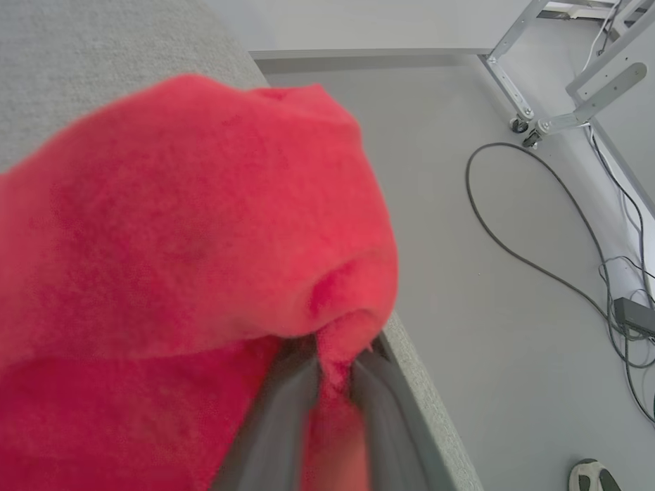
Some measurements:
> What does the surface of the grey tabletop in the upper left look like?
It has a fine, speckled grey texture.
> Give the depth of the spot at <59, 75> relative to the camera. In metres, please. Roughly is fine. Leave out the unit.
0.18
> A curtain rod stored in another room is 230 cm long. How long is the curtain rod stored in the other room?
230 cm
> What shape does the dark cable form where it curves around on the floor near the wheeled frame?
Loop
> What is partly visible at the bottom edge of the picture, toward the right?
The tip of a shoe
